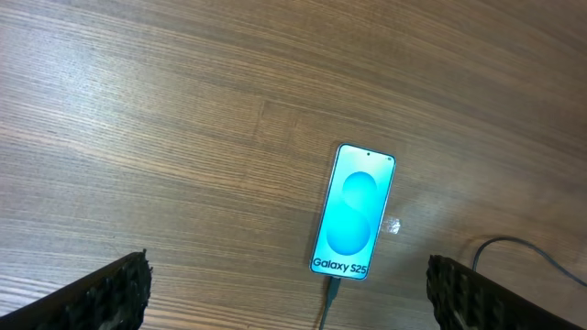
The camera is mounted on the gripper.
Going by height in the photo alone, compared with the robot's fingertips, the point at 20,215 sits higher.
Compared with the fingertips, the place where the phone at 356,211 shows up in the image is higher.
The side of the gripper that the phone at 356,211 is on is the right.
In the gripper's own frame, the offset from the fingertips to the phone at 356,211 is 6.9 cm right, 11.8 cm down and 20.4 cm forward.
